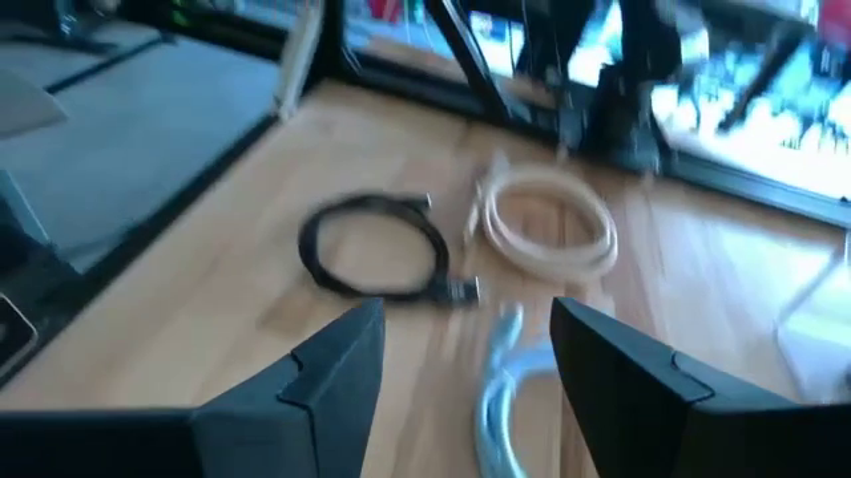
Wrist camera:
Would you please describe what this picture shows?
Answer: A blurry view past two dark gripper fingers shows black, whitish and light blue coiled cables on a wooden surface, with dark frames and a bright area behind.
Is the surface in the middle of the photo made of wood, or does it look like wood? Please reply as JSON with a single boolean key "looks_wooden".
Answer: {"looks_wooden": true}
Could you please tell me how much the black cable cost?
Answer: Sorry, the photo can't show that.
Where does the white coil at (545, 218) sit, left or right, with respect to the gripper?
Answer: Right
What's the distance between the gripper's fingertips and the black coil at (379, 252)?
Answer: 9.9 inches
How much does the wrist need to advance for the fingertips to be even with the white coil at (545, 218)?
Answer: 12.5 inches
